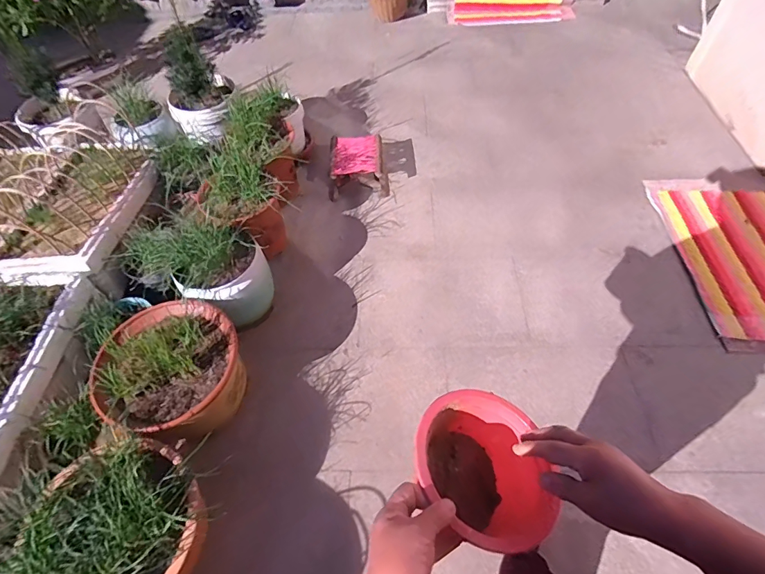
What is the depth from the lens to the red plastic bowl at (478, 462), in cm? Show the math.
Edges: (488, 391), (488, 551)
Physical span across the view ≈ 19.6 cm
Span in pixels = 551 − 391 = 160 px
Focal length ≈ 420 px
Depth = focal length × physical span / span in pixels = 420 × 19.6 / 160 = 51.5 cm
